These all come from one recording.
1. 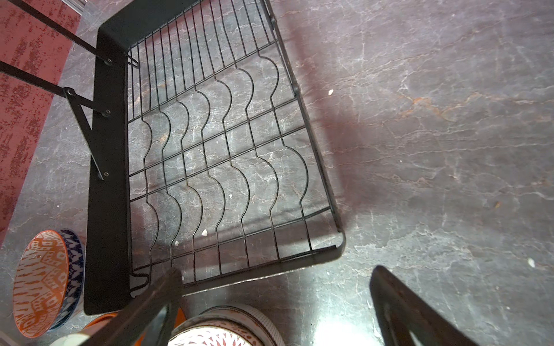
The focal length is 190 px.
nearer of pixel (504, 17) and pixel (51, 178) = Pixel (504, 17)
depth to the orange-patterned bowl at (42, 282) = 218 millimeters
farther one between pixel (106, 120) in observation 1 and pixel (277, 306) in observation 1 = Pixel (106, 120) in observation 1
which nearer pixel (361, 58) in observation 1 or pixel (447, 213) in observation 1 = Pixel (447, 213) in observation 1
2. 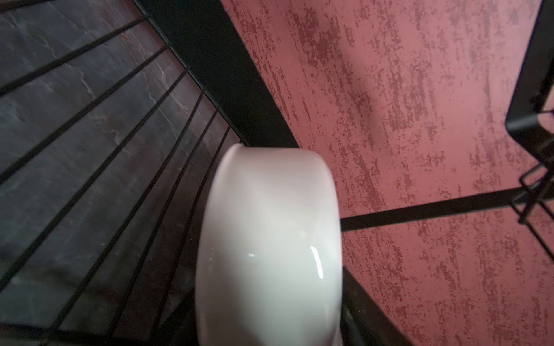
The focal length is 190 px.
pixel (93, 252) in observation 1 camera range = 231 millimeters
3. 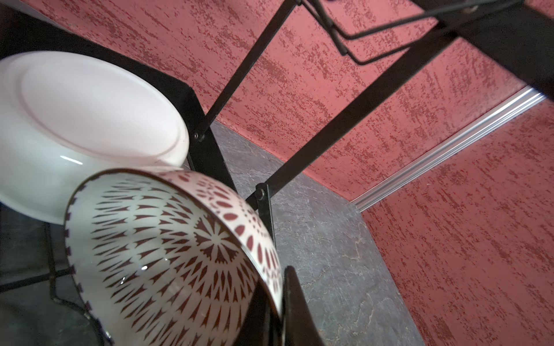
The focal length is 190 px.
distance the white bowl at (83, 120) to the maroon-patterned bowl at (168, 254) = 90 millimeters
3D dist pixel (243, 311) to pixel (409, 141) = 604 millimeters
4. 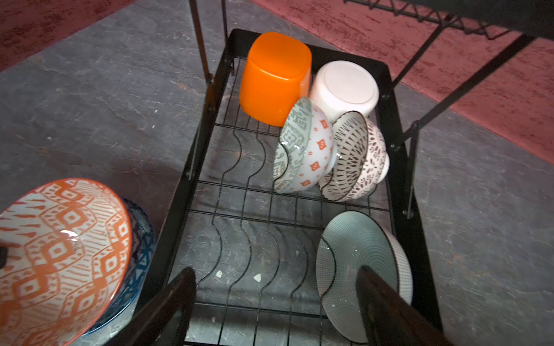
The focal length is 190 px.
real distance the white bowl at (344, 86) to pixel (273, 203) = 197 millimeters
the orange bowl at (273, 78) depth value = 254 millimeters
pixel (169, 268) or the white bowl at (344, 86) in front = Pixel (169, 268)
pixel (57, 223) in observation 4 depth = 180 millimeters
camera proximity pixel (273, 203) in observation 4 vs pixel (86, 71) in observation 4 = Pixel (273, 203) in observation 4
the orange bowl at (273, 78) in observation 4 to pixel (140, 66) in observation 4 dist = 274 millimeters
